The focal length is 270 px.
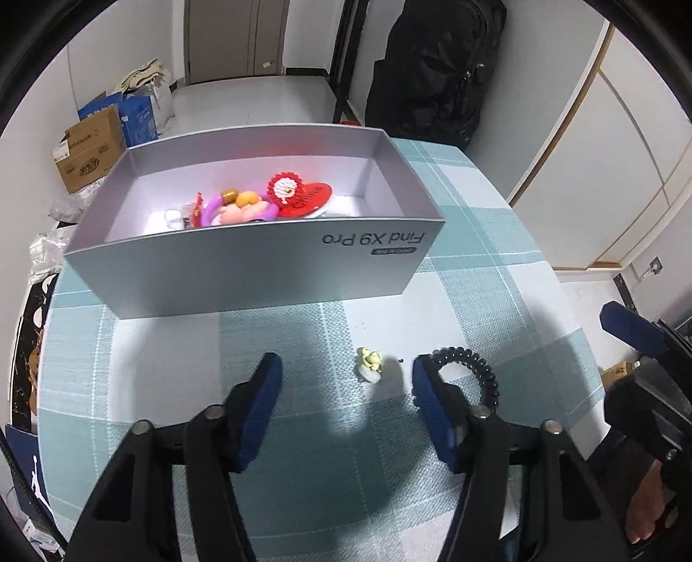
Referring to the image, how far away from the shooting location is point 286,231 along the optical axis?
0.098m

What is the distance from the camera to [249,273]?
0.114m

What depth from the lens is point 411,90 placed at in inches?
13.92

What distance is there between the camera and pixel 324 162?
17.2 cm

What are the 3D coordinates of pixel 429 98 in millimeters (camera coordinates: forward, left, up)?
(350, -144, 337)

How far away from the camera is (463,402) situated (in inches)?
3.12

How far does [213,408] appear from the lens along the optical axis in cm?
7.3

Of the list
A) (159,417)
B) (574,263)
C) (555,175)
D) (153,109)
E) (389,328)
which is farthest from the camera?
(153,109)

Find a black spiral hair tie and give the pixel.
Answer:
(480, 375)

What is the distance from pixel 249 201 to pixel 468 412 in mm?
162

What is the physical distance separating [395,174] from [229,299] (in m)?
0.120

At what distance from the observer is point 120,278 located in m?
0.092

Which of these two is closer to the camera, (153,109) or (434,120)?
(434,120)

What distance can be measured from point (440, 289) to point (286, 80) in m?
2.226

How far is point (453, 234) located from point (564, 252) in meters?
0.720

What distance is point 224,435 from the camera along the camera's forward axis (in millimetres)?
66

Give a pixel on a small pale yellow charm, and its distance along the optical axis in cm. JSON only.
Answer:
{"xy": [369, 364], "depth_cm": 12.8}

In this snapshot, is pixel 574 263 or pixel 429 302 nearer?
pixel 429 302

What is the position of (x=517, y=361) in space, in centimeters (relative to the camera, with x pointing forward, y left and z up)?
(14.9, -11.6, -4.5)

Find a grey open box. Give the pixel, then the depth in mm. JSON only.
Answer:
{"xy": [242, 263], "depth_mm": 107}
